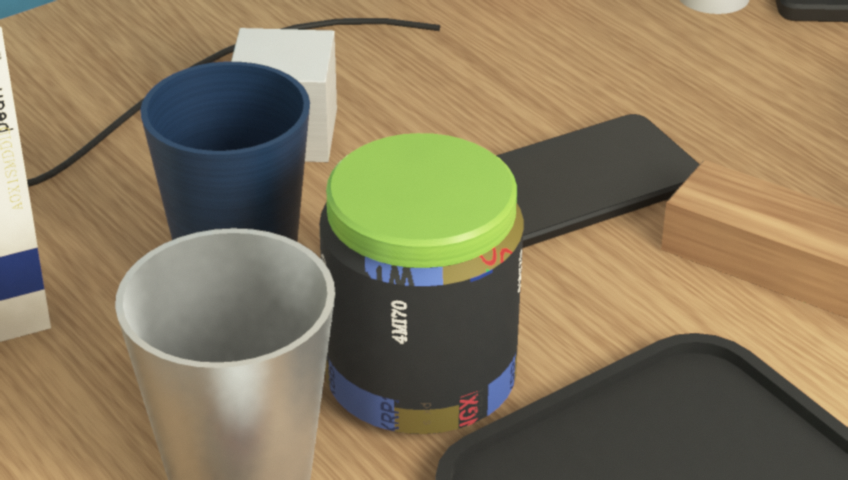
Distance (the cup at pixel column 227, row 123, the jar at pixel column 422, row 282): 175mm
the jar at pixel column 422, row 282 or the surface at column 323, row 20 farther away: the surface at column 323, row 20
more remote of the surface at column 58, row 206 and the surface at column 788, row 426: the surface at column 58, row 206
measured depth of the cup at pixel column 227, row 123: 859mm
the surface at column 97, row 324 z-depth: 852mm
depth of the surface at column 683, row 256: 892mm
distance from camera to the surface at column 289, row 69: 937mm
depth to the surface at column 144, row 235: 908mm
